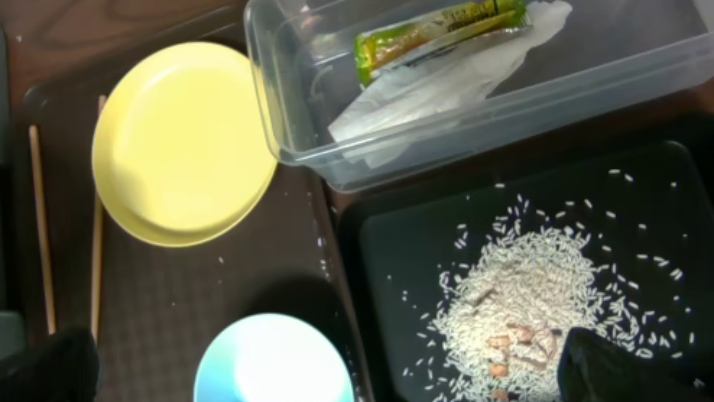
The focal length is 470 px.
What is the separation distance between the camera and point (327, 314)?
0.376 m

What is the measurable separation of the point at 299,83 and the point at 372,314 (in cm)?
19.2

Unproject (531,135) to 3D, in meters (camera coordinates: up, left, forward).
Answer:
(0.049, -0.129, 0.360)

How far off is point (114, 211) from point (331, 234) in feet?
0.657

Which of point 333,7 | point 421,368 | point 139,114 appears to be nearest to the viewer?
point 421,368

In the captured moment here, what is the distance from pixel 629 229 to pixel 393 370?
20.0 centimetres

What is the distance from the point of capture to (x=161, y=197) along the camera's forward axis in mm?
418

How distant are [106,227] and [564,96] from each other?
15.44 inches

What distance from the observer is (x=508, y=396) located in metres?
0.343

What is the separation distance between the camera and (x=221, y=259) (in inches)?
15.70

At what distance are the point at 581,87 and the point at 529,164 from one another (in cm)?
10.4

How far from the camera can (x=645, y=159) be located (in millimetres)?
355

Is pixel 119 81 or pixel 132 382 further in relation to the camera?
pixel 119 81

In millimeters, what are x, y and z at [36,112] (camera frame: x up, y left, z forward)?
(92, 331, 458)

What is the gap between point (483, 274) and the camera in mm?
361

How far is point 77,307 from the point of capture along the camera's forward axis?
1.364 ft

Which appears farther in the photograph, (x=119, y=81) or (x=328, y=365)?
(x=119, y=81)

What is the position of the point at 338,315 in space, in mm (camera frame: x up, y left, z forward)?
(-91, 15, 373)

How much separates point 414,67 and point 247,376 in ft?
0.912

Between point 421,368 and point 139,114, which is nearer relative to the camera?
point 421,368

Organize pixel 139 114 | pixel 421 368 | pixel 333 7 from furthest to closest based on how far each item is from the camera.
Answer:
pixel 139 114, pixel 333 7, pixel 421 368

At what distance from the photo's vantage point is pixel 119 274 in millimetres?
414

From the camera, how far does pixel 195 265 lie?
40.2 cm
